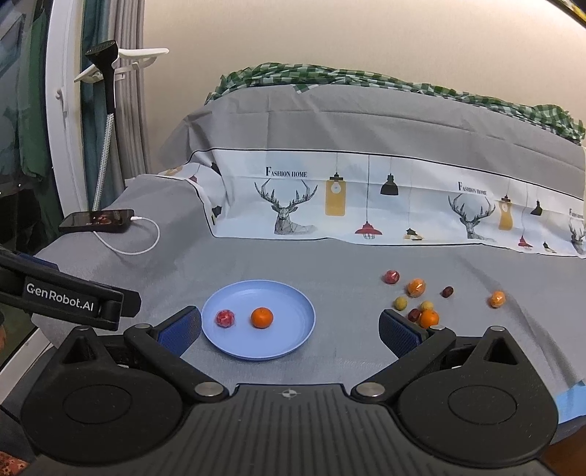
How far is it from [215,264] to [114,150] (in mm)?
667

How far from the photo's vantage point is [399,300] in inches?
19.93

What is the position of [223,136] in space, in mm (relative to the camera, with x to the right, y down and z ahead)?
(-212, -344, 798)

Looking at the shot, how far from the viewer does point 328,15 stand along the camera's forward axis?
0.729 metres

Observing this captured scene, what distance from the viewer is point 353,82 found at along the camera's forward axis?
76.5cm

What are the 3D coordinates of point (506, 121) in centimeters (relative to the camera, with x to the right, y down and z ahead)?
(74.4, -43.0, 65.2)

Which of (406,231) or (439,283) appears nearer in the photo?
(439,283)

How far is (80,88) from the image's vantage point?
694 mm

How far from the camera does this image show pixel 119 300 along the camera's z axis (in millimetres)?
133

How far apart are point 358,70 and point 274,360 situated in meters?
0.921

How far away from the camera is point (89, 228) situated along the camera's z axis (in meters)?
0.409

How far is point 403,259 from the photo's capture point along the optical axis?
2.160ft

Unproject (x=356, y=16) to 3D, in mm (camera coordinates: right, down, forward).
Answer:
(236, -831, 713)

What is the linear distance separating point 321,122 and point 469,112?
0.501 m

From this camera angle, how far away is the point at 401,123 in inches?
28.67

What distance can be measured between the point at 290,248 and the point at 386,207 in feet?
1.089

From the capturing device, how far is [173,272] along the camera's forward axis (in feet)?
1.800

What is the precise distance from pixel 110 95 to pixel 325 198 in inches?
31.46

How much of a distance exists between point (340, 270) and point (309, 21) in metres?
0.881

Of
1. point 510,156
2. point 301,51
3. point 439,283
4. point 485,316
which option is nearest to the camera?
point 485,316

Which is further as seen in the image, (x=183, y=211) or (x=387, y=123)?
(x=387, y=123)

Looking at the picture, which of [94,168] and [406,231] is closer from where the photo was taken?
[406,231]

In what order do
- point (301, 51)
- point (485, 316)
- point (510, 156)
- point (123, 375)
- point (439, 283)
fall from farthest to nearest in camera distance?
point (301, 51), point (510, 156), point (439, 283), point (485, 316), point (123, 375)
